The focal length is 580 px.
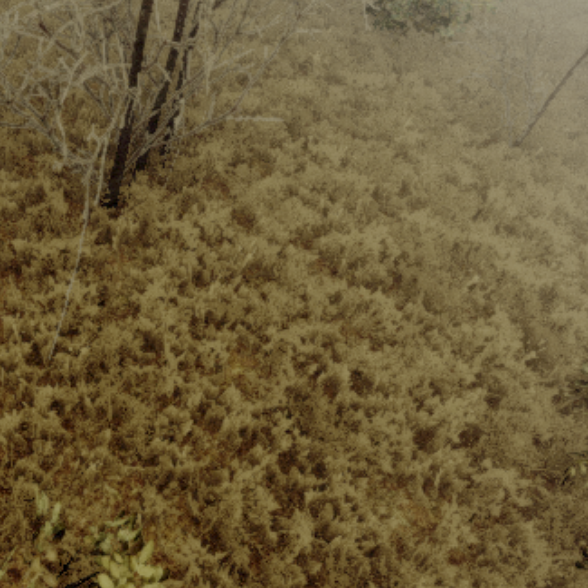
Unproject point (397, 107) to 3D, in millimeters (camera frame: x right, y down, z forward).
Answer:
(1821, -3365, 10298)

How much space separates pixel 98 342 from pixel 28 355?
69cm

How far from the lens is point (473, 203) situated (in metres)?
9.20

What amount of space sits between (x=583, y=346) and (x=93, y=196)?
654 cm

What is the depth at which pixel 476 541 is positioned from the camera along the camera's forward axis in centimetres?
580

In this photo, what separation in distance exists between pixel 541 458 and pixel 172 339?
405 centimetres

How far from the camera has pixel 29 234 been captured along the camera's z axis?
6.04 metres

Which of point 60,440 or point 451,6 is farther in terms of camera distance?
point 451,6

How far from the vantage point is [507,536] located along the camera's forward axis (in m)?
6.23

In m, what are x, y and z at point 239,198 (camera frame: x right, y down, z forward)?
(-0.74, -1.31, 7.68)

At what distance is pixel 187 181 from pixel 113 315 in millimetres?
2503

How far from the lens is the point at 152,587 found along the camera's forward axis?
1535 millimetres

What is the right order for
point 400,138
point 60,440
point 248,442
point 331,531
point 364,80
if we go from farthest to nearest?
point 364,80, point 400,138, point 248,442, point 331,531, point 60,440

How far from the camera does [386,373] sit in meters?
6.58

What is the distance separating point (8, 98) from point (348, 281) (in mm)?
4744

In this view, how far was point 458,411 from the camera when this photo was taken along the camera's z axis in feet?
21.2

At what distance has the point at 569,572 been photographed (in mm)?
6054

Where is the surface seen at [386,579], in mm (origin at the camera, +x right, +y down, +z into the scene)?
(684, 2226, 5275)

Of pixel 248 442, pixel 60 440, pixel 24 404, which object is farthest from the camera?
pixel 248 442

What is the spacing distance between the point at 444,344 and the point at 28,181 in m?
5.25

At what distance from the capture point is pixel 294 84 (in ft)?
29.9

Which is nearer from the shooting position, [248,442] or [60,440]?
[60,440]

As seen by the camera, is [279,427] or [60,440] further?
[279,427]
